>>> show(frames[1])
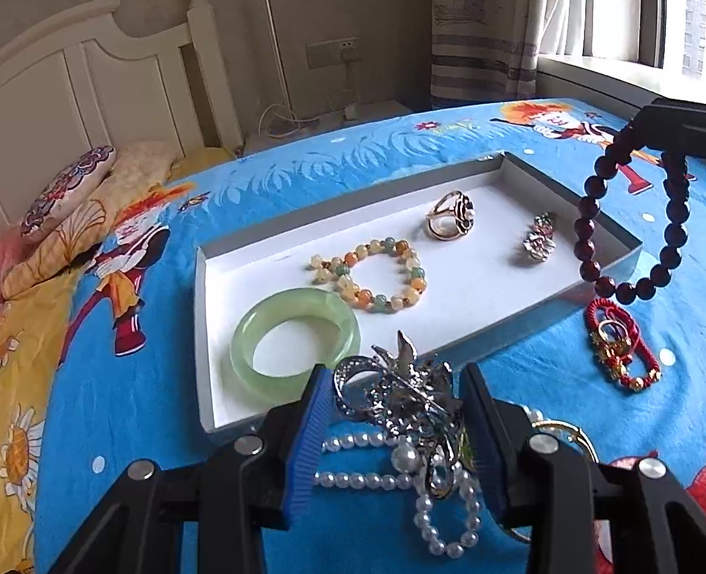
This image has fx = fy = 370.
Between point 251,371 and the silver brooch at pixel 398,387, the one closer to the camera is the silver brooch at pixel 398,387.
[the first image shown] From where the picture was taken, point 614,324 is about 7.4 inches away.
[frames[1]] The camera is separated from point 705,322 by 6.8 inches.
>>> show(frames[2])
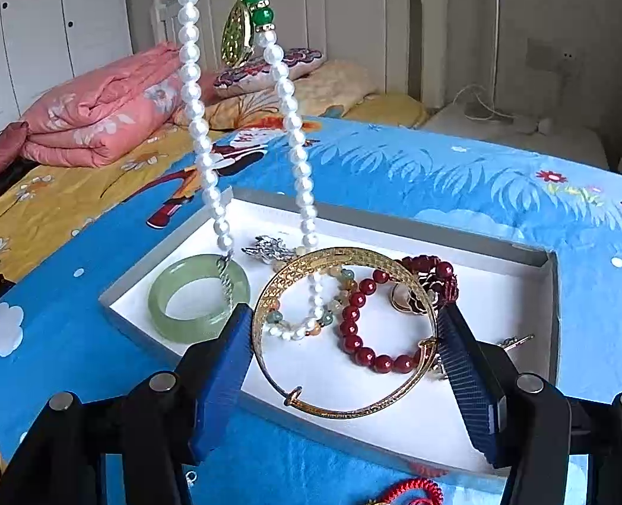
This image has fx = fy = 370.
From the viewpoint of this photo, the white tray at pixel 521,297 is 9.1 inches away.
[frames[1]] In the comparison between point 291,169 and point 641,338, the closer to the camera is point 641,338.
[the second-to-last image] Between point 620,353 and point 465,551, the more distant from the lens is point 620,353.
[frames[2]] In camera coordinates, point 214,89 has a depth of 45.8 inches.
